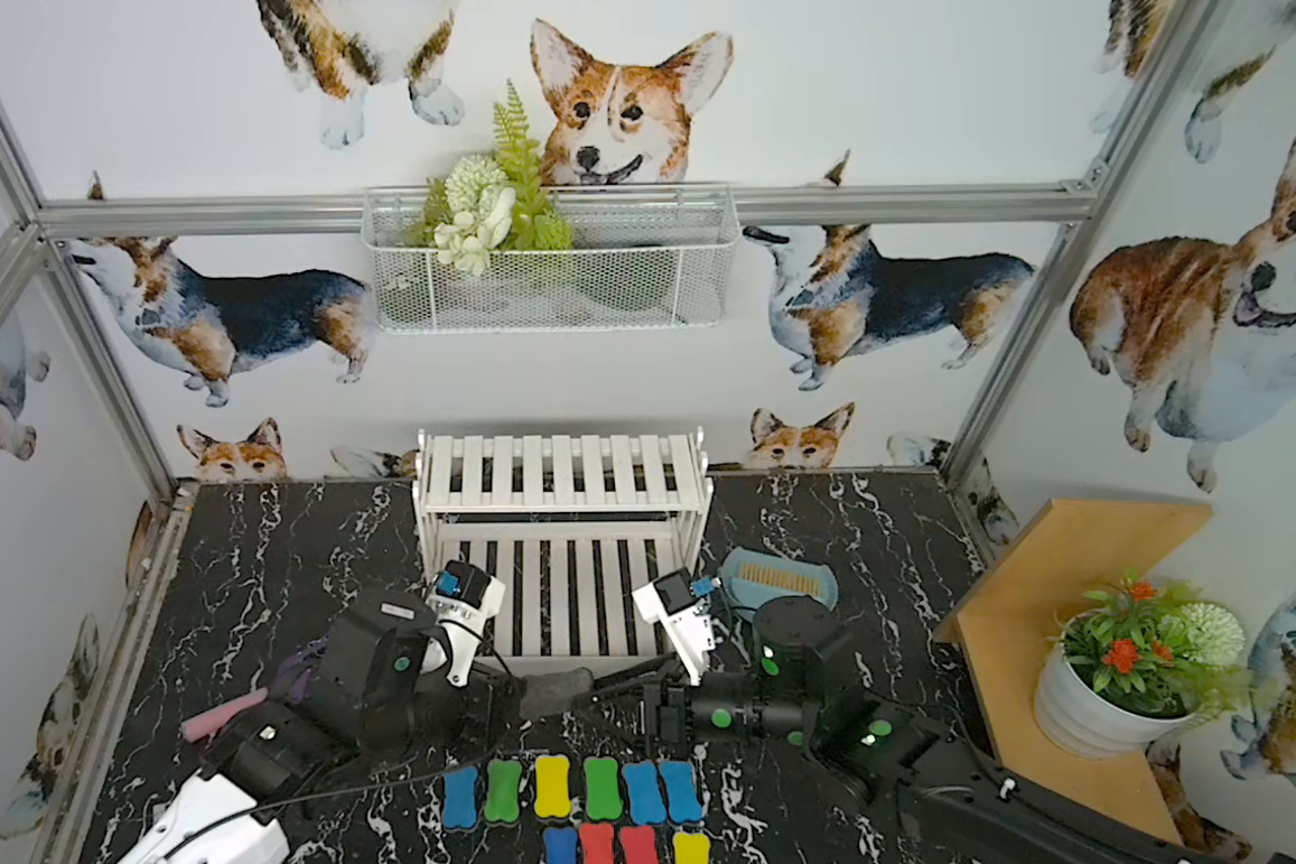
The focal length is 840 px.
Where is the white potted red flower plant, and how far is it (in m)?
(1119, 677), 0.777 m
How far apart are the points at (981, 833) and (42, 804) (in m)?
0.958
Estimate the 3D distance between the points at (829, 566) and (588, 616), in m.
0.396
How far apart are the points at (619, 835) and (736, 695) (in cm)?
29.2
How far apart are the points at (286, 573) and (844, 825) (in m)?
0.762
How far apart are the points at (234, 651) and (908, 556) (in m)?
0.905
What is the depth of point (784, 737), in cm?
65.8
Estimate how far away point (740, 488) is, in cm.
123.8
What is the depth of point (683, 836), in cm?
88.5
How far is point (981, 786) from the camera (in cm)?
54.4
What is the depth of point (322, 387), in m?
1.144
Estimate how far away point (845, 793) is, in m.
0.594
